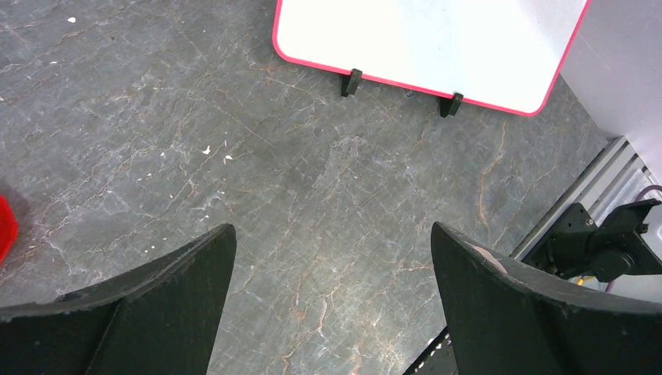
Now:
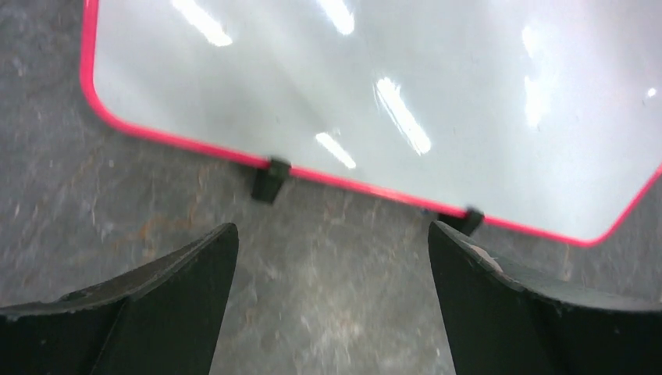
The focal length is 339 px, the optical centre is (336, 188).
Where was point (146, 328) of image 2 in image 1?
on the gripper
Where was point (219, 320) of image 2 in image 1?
on the gripper
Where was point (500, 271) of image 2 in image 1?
on the gripper
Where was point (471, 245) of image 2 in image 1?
on the gripper
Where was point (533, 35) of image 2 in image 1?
out of view
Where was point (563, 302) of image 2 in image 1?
on the gripper
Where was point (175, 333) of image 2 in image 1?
on the gripper
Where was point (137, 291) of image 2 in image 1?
on the gripper
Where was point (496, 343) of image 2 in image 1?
on the gripper
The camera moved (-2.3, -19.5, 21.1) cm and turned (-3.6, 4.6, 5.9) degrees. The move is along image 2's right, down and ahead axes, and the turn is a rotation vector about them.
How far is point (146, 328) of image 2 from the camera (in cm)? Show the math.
Same point in image 1: it moves with the camera, so can't triangulate
Depth: about 7.6 cm
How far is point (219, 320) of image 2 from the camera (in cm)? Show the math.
Same point in image 1: it moves with the camera, so can't triangulate
Depth: about 12.5 cm
